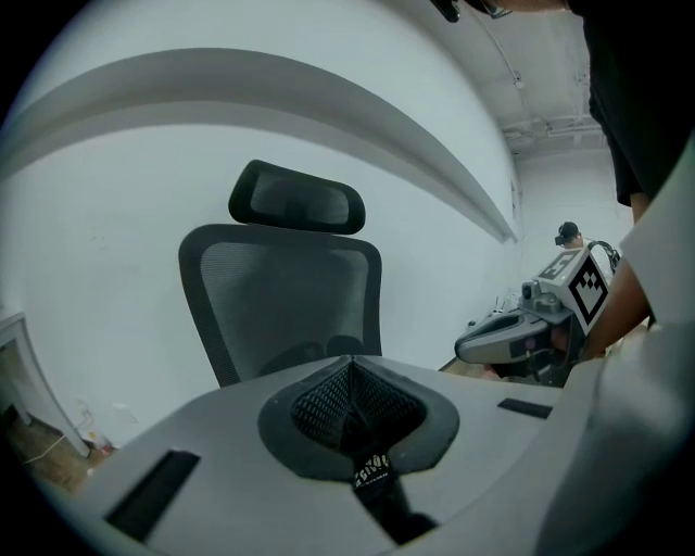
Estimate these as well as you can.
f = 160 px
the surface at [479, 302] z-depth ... 134.5 cm
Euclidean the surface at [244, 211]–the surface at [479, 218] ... 164.3 cm
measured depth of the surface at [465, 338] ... 16.9 cm
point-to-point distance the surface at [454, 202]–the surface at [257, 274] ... 113.0 cm
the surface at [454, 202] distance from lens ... 88.0 cm
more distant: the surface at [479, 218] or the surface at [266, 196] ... the surface at [479, 218]
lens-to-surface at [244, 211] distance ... 29.6 cm
